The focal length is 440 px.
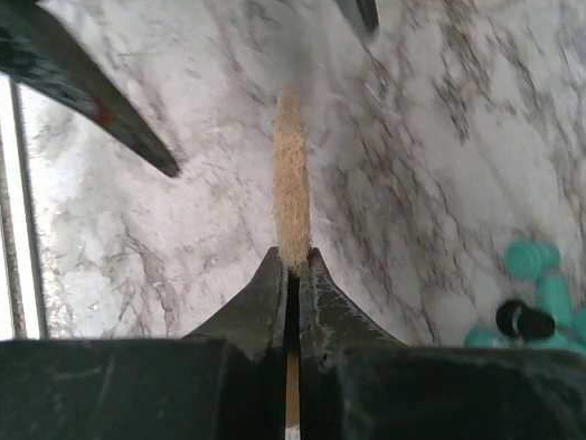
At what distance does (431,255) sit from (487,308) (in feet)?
0.245

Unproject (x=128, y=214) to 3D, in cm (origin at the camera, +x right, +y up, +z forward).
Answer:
(-13.3, 0.5, 35.7)

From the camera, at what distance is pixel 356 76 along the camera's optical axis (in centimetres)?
40.6

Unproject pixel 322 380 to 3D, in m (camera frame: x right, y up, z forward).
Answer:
(0.003, -0.016, 0.045)

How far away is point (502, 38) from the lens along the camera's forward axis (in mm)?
441

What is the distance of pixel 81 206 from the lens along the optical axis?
0.351 metres

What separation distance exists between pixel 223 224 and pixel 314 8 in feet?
0.716

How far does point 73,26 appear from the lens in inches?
14.23

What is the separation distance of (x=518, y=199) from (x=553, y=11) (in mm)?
213

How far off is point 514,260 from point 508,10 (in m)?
0.260

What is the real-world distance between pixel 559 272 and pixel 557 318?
0.060 m

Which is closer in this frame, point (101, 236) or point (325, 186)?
point (101, 236)

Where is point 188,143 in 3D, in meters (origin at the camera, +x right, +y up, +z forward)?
(-0.088, 0.064, 0.371)

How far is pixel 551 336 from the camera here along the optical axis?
37.9 cm

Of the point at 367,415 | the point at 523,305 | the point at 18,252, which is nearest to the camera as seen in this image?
the point at 367,415

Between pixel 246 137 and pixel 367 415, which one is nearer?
pixel 367 415

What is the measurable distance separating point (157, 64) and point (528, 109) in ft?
1.193

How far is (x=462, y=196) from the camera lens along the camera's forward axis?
0.416 metres

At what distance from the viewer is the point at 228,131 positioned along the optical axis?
0.379 m

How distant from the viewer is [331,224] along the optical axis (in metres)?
0.389

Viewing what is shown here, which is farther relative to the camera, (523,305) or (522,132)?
(522,132)

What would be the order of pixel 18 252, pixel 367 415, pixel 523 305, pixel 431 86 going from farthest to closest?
pixel 431 86
pixel 523 305
pixel 18 252
pixel 367 415

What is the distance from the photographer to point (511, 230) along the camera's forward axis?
423 mm
